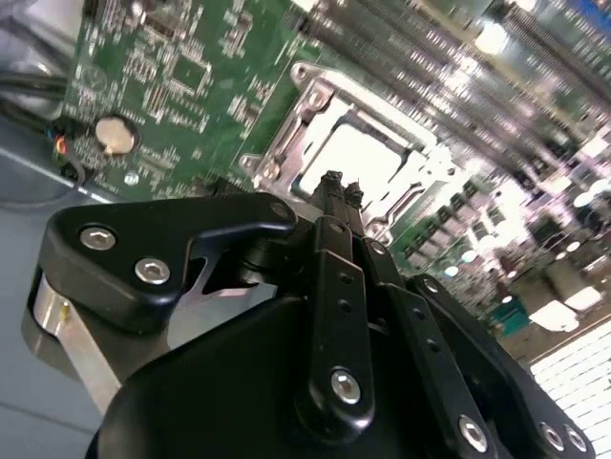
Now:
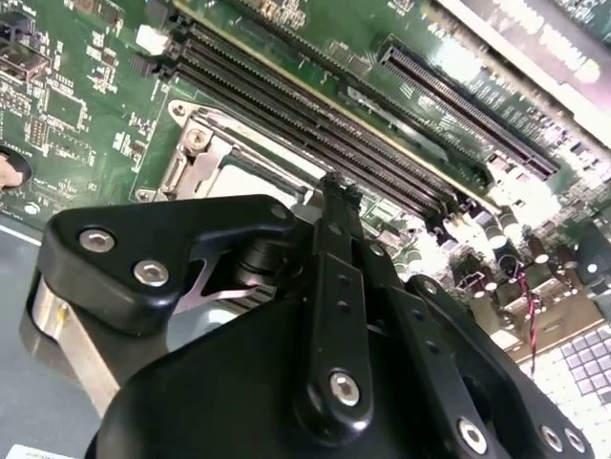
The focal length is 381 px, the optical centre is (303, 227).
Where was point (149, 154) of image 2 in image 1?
[261, 119]
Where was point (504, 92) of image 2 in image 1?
[601, 52]
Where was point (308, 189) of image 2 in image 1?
[411, 151]
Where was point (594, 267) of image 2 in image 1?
out of view
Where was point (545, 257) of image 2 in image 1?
out of view
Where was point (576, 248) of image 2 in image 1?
out of view
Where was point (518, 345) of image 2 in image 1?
[600, 304]
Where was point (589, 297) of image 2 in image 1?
out of view
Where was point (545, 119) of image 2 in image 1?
out of view
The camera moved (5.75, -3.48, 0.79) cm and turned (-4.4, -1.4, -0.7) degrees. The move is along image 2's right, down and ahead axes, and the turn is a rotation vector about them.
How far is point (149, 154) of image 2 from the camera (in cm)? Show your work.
In image 1: (261, 119)
Lens distortion: small
With the camera's turn undone = (261, 119) rotated by (4.4, 1.4, 0.7) degrees = (271, 86)
Parallax in x = 271 - 149 = 122 px
Pixels from centre = 271 - 303 = -32 px
Depth = (focal length · move right - pixels from centre · move ahead) / parallax = (381 · 5.75 - (-32) · 0.79) / 122 = (2190.75 - (-25.28)) / 122 = 2216.03 / 122 = 18.2 cm
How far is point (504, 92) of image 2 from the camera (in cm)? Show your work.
In image 1: (601, 52)
Lens distortion: small
With the camera's turn undone = (601, 52) rotated by (4.4, 1.4, 0.7) degrees = (631, 15)
Parallax in x = 631 - 504 = 127 px
Pixels from centre = 631 - 303 = 328 px
Depth = (focal length · move right - pixels from centre · move ahead) / parallax = (381 · 5.75 - 328 · 0.79) / 127 = (2190.75 - 259.12) / 127 = 1931.63 / 127 = 15.2 cm
